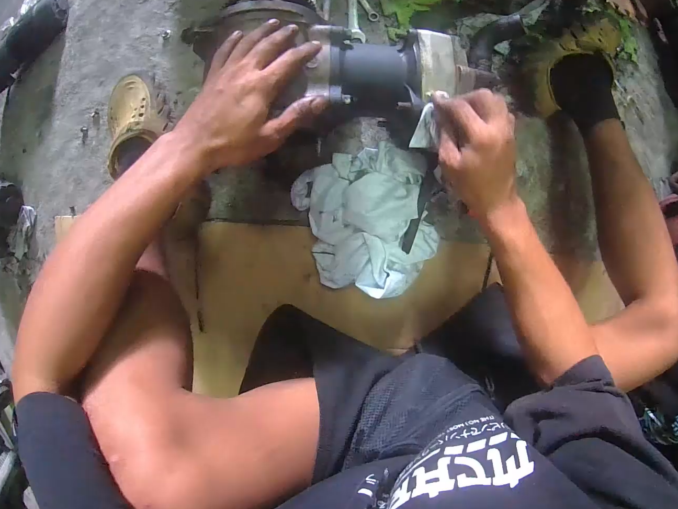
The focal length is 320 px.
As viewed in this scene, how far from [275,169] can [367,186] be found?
141 millimetres

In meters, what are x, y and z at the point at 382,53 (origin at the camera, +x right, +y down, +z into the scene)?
(0.047, -0.246, 0.336)

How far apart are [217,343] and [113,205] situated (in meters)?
0.392

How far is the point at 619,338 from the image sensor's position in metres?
0.295

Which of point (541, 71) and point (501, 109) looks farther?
point (541, 71)

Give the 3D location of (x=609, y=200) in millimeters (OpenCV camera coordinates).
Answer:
(364, -79, 320)

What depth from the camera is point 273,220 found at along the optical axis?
479 mm

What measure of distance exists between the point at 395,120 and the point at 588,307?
1.736 feet

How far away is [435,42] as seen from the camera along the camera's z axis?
0.305 meters

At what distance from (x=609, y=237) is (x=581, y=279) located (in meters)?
0.227

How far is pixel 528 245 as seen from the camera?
0.283 m

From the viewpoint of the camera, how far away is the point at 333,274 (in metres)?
0.476

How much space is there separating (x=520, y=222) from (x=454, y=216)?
0.185 metres

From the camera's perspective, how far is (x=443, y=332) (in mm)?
491

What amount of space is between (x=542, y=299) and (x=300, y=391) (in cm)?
27.2

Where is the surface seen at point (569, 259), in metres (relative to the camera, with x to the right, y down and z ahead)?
(0.434, 0.005, 0.496)

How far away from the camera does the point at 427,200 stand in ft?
1.487

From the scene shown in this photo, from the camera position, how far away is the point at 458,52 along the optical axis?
1.015 feet

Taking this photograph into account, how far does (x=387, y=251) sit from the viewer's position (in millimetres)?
463

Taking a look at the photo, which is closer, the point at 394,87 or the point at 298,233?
the point at 394,87
